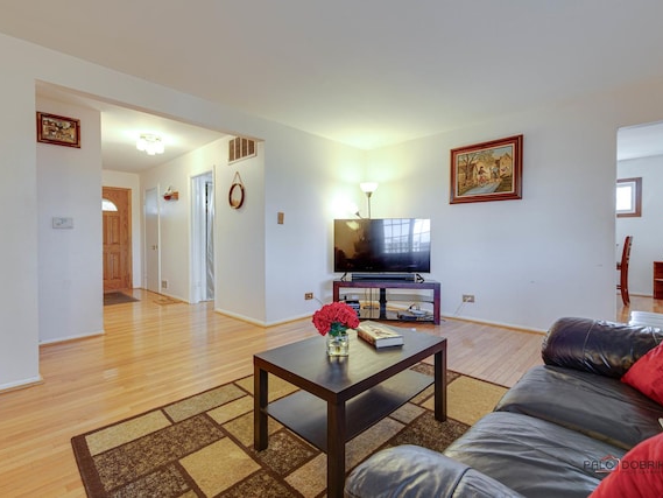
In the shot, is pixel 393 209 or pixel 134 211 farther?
pixel 134 211

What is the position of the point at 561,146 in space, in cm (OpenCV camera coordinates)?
(232, -104, 349)

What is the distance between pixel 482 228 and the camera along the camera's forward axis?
4034mm

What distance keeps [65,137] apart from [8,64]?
123cm

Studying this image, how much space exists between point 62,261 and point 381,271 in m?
3.48

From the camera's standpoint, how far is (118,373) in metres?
2.52

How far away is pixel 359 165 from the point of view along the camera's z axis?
5.02m

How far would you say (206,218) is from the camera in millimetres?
5320

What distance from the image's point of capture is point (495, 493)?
0.65m

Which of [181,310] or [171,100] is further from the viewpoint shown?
[181,310]

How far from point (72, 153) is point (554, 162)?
194 inches

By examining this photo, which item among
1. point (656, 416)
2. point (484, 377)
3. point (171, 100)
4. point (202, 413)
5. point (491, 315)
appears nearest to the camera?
point (656, 416)

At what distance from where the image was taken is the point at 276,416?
1.58 metres

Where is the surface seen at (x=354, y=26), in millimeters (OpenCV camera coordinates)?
(146, -1418, 2165)

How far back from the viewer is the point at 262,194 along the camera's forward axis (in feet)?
12.7

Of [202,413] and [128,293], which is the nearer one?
[202,413]

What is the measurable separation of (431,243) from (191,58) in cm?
335

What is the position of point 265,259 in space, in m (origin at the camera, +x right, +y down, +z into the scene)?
(-0.77, 0.12, 3.87)

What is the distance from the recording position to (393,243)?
427cm

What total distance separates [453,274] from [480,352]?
1.42 m

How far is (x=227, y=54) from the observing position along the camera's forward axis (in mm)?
2465

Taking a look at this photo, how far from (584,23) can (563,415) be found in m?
2.34

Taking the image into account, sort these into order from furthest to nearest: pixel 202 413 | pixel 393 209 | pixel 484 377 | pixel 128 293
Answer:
pixel 128 293 > pixel 393 209 > pixel 484 377 > pixel 202 413
